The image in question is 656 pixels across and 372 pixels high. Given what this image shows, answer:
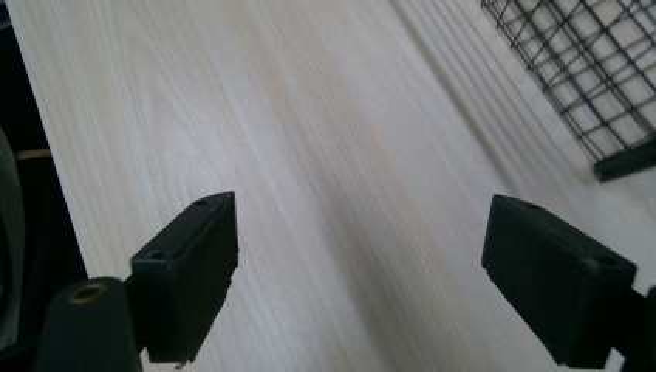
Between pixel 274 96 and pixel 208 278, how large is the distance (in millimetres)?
120

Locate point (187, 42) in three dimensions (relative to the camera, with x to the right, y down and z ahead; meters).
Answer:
(-0.079, -0.081, 0.191)

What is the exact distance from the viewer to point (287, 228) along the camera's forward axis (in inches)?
6.39

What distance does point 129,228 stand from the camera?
17.4 cm

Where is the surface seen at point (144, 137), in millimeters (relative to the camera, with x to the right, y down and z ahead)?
(-100, -27, 183)

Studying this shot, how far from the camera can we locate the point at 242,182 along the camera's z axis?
6.70 inches

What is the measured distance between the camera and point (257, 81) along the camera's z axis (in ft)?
0.589

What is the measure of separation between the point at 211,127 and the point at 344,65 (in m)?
0.077

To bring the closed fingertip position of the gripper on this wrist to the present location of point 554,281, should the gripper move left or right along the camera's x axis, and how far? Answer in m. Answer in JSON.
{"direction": "right", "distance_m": 0.039}

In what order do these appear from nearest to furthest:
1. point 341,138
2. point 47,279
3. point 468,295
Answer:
point 468,295, point 341,138, point 47,279

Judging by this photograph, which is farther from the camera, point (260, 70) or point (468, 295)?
point (260, 70)

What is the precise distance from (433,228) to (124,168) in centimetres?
16.3

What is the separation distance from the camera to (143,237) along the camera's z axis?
0.566 ft

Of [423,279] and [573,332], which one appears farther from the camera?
[423,279]

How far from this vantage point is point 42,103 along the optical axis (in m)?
0.197

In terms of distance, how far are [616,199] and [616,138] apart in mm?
28

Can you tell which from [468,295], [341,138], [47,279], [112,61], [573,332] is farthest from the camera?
[47,279]

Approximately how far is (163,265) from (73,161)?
0.556 feet

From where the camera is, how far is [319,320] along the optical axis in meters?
0.152

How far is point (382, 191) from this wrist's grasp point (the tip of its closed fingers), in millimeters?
50

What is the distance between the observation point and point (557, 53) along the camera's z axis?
0.159m

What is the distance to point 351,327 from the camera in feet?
0.492

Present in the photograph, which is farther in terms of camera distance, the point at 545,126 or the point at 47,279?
the point at 47,279

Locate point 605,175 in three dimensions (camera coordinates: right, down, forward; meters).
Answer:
(0.121, -0.004, 0.145)

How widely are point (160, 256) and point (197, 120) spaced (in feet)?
0.428

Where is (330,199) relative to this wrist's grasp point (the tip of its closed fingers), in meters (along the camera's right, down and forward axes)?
(-0.007, 0.000, 0.050)

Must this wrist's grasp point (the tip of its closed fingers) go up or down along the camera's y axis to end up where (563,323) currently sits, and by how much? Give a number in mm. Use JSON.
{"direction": "down", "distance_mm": 21}
